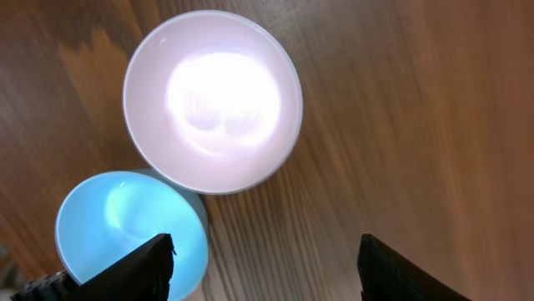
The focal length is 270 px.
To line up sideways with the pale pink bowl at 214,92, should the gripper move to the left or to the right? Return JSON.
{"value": "left"}
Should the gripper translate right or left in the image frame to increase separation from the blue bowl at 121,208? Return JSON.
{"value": "right"}
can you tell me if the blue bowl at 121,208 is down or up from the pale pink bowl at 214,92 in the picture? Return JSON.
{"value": "down"}
